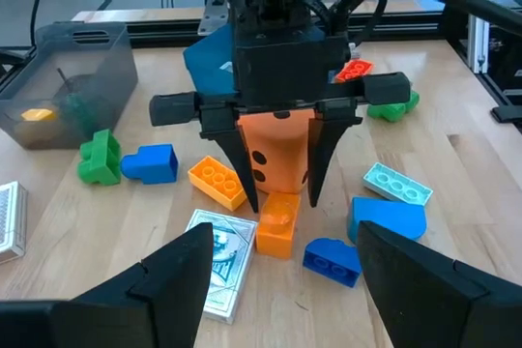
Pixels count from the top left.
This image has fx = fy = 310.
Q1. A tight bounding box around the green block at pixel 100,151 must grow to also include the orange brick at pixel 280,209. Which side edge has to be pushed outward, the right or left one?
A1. Right

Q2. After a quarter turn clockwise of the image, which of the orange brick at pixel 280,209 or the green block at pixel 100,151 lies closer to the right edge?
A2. The green block

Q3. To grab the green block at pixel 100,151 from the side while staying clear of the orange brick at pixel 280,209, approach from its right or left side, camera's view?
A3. Left

